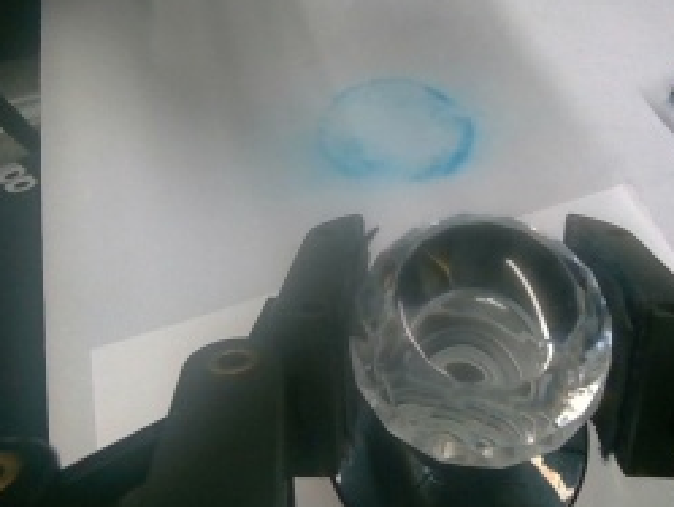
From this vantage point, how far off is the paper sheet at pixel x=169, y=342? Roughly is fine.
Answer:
About 15 cm.
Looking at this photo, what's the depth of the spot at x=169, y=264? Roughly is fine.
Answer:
About 16 cm.
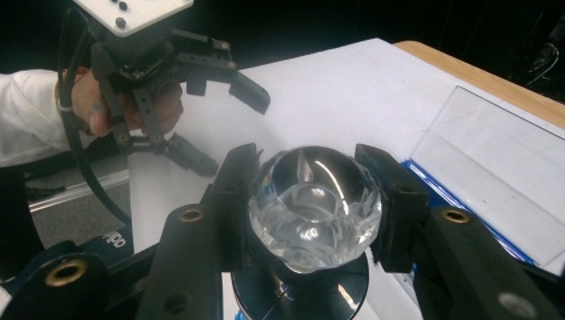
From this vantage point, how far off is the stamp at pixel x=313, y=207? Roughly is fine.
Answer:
About 8 cm.
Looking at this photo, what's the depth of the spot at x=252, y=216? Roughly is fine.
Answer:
About 8 cm.
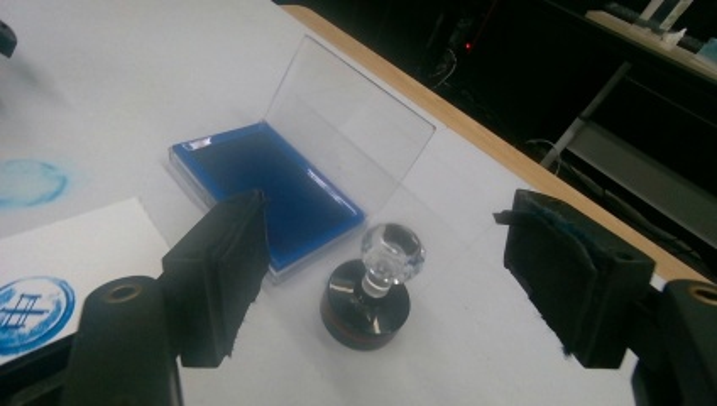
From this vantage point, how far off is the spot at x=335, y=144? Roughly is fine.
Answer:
About 31 cm.
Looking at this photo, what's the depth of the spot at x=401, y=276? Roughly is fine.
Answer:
About 19 cm.
